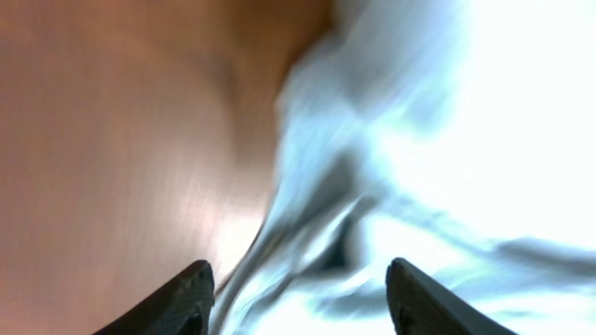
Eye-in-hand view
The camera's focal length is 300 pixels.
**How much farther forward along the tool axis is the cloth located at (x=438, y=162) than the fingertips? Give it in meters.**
0.083 m in the pointing direction.

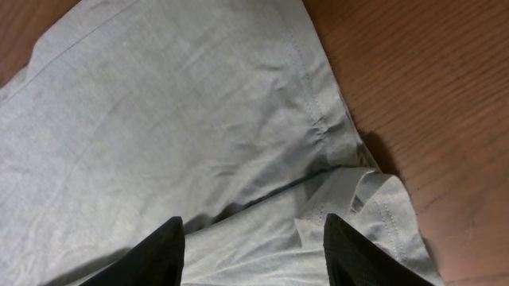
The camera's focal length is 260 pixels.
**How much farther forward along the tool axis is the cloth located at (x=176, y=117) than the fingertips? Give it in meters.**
0.110 m in the pointing direction.

